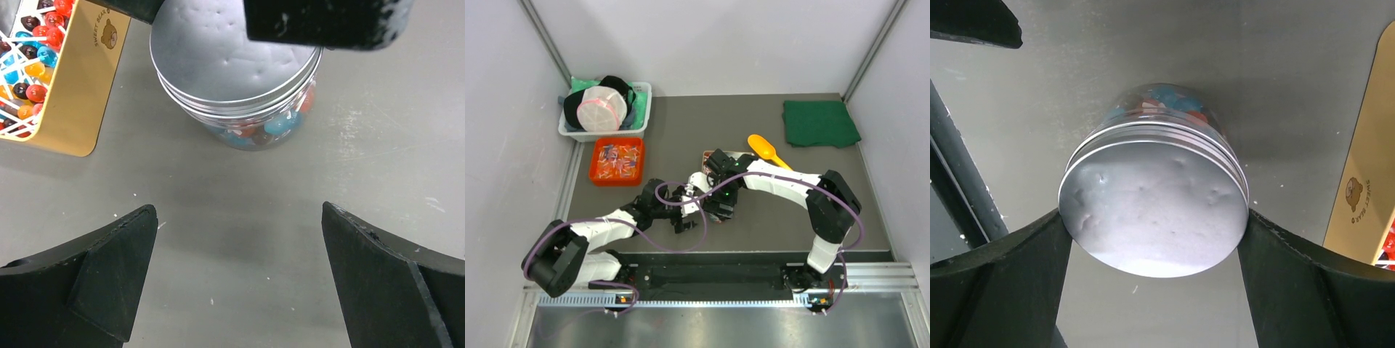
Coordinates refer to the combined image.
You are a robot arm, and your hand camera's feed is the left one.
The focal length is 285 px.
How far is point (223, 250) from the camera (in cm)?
18.7
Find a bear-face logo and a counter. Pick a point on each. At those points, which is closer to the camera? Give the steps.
Bear-face logo: at (110, 33), depth ≈ 21.2 cm
Counter: at (240, 253), depth ≈ 18.4 cm
Depths: 18.4 < 21.2
Closer to the camera: counter
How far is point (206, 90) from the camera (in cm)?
12.3
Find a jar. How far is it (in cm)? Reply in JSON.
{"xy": [247, 123], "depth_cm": 13.7}
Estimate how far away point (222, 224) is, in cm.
18.9
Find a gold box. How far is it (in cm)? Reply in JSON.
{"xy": [76, 94], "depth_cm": 19.3}
